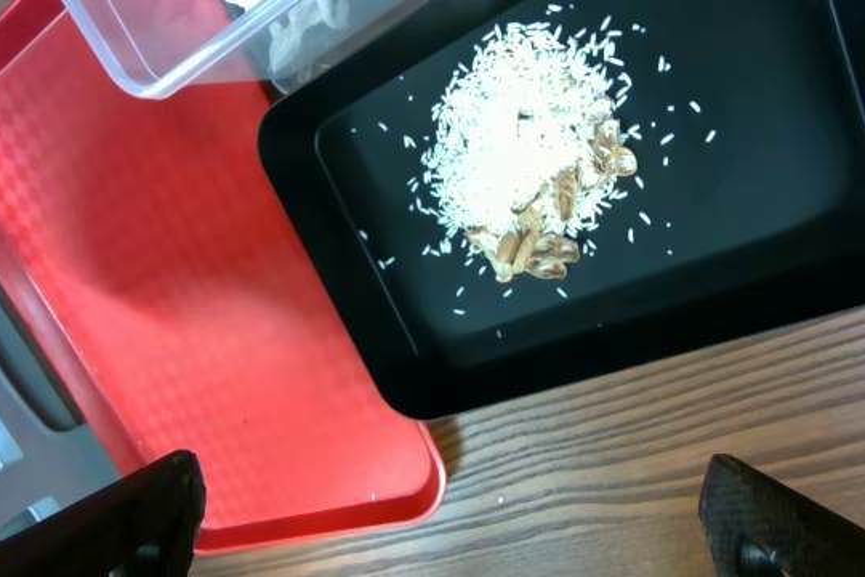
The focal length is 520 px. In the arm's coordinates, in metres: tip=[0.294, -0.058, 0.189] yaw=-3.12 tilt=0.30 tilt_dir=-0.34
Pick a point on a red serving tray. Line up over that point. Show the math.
Red serving tray: pixel (112, 199)
Going straight down, the gripper lands at: (557, 242)
Offset right in the image: about -0.308 m
Offset up in the image: about 0.005 m
Image right, in the arm's axes = (cos(yaw), sin(yaw)) = (cos(-3.12), sin(-3.12)) = (-1.000, -0.022)
Image up, in the arm's axes = (-sin(yaw), cos(yaw)) = (0.022, -1.000)
Move = offset right * image right + offset up * image up = -0.308 * (-1.000, -0.022) + 0.005 * (0.022, -1.000) = (0.308, 0.002) m
New position = tip + move = (0.294, -0.058) + (0.308, 0.002) = (0.602, -0.056) m
Distance to move = sqrt(0.308^2 + 0.002^2) = 0.308 m
Lined up before moving (within 0.02 m)? 0.308 >= 0.02, so no
